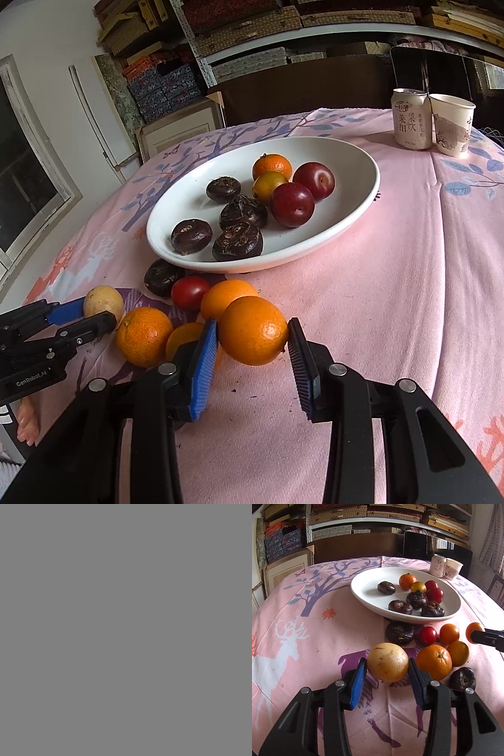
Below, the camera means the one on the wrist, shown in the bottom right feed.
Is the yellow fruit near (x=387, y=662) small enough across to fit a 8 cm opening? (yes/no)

Yes.

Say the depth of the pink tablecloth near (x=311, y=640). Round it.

It's 17 cm away.

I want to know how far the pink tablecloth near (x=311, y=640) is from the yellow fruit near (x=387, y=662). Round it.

Looks like 14 cm.

